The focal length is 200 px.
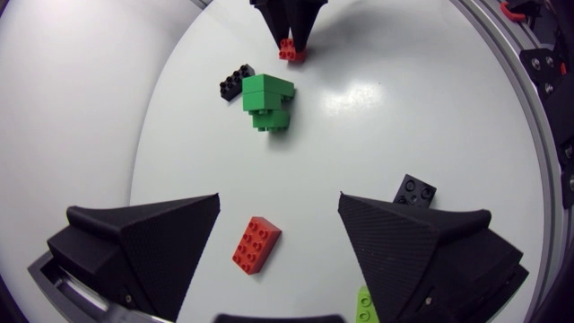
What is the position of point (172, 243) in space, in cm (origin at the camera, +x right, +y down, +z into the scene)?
(-4.0, 3.7, 6.4)

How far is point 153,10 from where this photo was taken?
68.8cm

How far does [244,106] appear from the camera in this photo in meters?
0.225

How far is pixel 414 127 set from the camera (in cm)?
16.4

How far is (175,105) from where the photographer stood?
1.550 feet

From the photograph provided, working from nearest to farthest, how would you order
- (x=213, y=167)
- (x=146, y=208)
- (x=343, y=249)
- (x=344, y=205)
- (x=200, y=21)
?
(x=146, y=208) → (x=344, y=205) → (x=343, y=249) → (x=213, y=167) → (x=200, y=21)

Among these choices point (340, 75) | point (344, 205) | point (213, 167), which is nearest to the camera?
point (344, 205)

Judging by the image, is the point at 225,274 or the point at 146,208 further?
the point at 225,274

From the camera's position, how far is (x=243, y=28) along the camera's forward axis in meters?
0.407

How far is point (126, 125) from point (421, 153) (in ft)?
2.600

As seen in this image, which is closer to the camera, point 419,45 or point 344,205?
point 344,205

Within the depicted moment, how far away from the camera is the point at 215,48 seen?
45.2 centimetres

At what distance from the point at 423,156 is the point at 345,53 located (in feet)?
0.524

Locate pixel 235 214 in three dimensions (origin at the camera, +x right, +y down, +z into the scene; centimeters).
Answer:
(-5.5, 9.0, 25.3)

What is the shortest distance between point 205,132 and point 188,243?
295 mm

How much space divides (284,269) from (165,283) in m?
0.168

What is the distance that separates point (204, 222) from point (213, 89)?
0.337 meters

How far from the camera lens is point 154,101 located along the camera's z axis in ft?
1.992

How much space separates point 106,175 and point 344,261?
689 millimetres

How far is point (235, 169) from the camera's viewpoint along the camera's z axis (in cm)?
27.8

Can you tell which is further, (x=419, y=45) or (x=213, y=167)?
(x=213, y=167)

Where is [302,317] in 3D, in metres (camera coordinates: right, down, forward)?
(0.027, 0.183, 0.160)

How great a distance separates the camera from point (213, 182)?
295 millimetres
